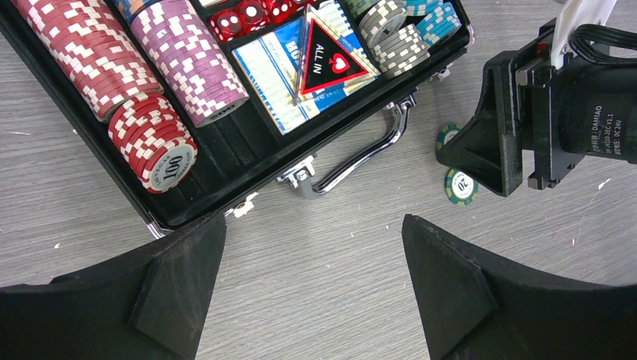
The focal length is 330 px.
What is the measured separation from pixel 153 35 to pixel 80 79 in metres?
0.045

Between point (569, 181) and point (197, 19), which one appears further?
point (569, 181)

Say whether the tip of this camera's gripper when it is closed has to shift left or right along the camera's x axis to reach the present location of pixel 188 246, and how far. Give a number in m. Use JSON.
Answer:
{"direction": "left", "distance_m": 0.040}

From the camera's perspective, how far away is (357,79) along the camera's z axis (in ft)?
0.785

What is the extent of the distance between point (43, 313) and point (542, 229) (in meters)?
0.421

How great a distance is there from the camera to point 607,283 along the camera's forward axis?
39.1cm

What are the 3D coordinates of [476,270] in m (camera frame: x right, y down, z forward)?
(0.040, 0.023, 0.082)

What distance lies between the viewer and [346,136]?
10.73 inches

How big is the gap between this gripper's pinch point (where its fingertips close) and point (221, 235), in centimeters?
4.1

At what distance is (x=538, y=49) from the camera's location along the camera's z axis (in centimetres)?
19.2

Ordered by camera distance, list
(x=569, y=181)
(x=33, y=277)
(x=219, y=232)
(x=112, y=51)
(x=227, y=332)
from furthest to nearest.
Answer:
(x=569, y=181) > (x=227, y=332) > (x=33, y=277) > (x=112, y=51) > (x=219, y=232)

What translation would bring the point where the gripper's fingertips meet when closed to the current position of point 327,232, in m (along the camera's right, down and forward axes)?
(0.011, 0.024, 0.115)

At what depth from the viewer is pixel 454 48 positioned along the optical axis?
0.883ft

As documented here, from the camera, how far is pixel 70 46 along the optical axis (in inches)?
6.56

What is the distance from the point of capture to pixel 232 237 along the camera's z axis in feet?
0.781

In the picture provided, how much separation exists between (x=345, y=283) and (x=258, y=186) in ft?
0.385

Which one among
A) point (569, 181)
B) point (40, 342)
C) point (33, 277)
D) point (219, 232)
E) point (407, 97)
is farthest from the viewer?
point (569, 181)

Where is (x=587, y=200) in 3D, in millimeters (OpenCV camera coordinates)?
(321, 24, 382)

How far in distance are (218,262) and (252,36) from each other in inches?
6.18

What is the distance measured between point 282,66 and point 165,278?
0.171 m

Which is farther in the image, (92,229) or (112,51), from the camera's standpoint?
(92,229)

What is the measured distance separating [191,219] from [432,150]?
0.719ft

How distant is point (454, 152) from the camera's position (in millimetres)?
276

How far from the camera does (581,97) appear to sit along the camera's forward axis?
188 millimetres

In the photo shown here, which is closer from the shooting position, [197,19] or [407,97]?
[197,19]

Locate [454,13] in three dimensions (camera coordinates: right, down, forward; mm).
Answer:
(110, -134, 258)

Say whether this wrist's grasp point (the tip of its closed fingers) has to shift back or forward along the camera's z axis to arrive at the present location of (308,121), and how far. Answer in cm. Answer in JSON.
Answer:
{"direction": "forward", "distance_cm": 8.3}
